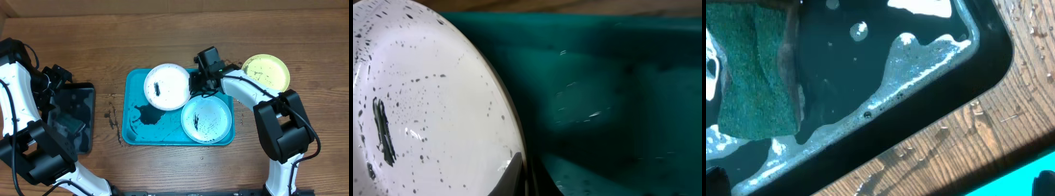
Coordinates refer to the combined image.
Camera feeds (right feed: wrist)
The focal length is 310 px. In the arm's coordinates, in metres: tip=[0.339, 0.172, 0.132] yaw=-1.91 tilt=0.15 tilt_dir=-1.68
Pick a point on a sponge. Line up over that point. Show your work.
Sponge: pixel (754, 68)
Spot straight below the gripper: (851, 44)
Gap right in the picture ≈ -0.059 m
Gap up in the picture ≈ -0.004 m
Picture right, in the arm's axes = (cos(yaw), sin(yaw)) = (cos(-1.91), sin(-1.91)) = (-0.333, -0.943)
Picture up, in the arm's axes = (-sin(yaw), cos(yaw)) = (0.943, -0.333)
Move = gap right × picture right + gap up × picture up = -0.059 × (-0.333, -0.943) + (-0.004) × (0.943, -0.333) = (0.016, 0.057) m
Goal = tip + move = (0.339, 0.172) + (0.016, 0.057) = (0.355, 0.229) m
Length of the move = √(0.016² + 0.057²) = 0.059 m
Lined up before the move (within 0.02 m)? 0.059 ≥ 0.02, so no
